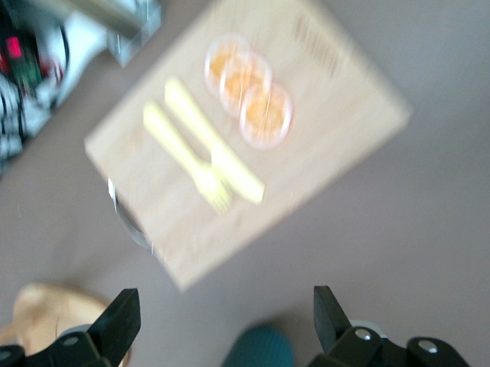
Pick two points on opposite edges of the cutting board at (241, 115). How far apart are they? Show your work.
Physical size ≈ 34.0 cm
Edges: (123, 204), (348, 36)
Apparent size = √((348 − 123)² + (204 − 36)²) = 281 px
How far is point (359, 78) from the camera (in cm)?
30.0
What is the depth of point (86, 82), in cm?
40.9
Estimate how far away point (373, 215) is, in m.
0.32
